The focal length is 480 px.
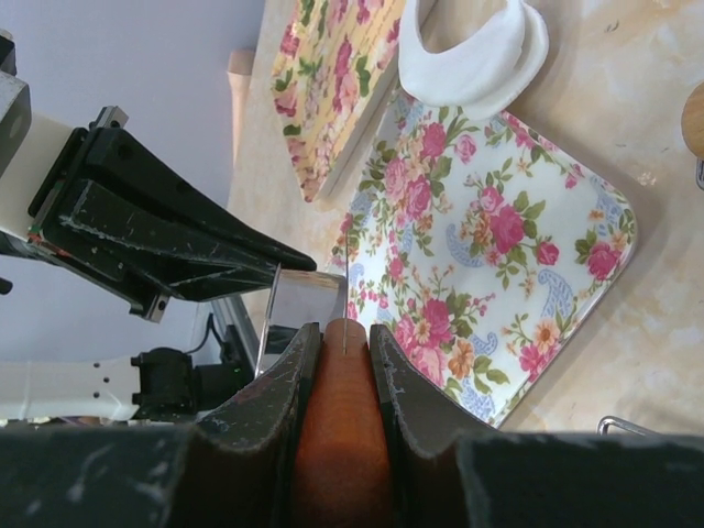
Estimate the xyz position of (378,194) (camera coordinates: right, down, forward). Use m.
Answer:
(0.022, -0.056, 0.382)

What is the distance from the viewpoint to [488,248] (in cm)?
27.7

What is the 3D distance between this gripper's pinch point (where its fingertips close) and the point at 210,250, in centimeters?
12.2

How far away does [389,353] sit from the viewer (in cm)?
11.2

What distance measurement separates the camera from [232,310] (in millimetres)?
725

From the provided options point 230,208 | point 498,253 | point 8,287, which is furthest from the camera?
point 230,208

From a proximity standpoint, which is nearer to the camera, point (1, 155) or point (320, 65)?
point (1, 155)

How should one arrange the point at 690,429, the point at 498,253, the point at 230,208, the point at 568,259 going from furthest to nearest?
the point at 230,208
the point at 498,253
the point at 568,259
the point at 690,429

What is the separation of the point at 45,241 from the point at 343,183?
0.27 m

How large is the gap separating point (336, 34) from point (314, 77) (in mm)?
55

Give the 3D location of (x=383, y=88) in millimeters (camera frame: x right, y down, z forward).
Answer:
(25, -138, 374)

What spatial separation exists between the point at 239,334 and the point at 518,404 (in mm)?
506

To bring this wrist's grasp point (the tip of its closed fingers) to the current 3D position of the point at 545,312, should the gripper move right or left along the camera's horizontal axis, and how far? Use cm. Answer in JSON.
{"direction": "right", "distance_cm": 10.0}

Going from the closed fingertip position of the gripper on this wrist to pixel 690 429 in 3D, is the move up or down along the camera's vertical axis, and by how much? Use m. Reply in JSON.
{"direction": "down", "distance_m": 0.044}

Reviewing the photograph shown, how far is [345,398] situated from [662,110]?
19.2cm

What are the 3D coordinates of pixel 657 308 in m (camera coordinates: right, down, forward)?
(0.128, 0.019, 0.195)

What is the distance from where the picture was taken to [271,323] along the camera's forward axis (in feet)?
0.77

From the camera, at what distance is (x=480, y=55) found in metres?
0.25

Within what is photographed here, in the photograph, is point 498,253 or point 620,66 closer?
point 620,66

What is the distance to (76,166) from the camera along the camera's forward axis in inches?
8.52

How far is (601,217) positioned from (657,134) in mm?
41

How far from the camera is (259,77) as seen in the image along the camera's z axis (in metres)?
0.66

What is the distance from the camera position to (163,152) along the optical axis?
764 millimetres

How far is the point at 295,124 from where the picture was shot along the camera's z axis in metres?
0.53

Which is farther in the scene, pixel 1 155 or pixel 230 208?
pixel 230 208

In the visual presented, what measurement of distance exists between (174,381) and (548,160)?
1.688ft

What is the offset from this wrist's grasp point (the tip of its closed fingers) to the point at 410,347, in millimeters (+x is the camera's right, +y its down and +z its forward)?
(43, 37, 188)
